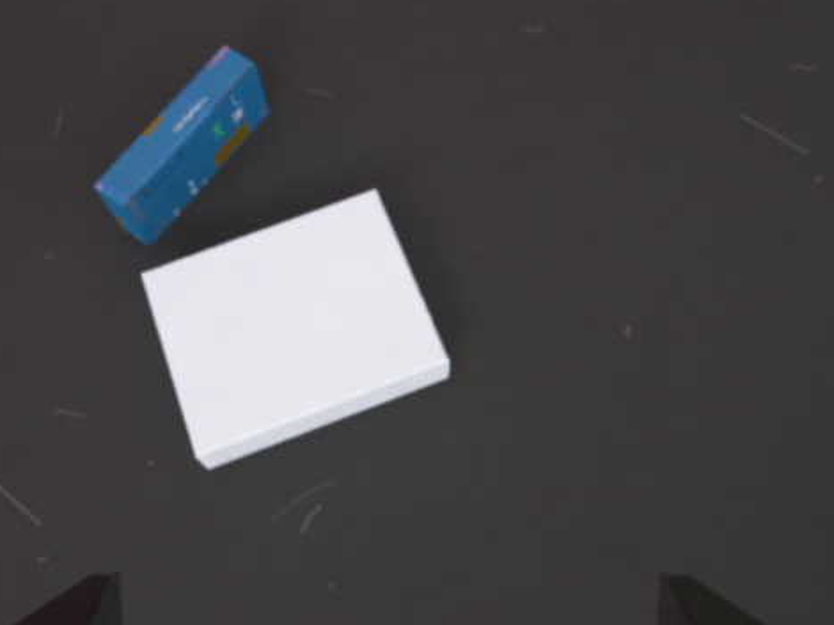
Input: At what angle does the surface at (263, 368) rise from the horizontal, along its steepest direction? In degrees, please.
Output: 0
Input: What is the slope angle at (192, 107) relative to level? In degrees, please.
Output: 0
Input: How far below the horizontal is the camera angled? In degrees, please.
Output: 70
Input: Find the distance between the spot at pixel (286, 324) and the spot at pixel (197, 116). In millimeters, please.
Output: 71
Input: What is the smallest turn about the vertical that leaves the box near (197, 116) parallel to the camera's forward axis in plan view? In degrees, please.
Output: 38
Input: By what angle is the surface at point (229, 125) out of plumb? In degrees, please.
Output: 0
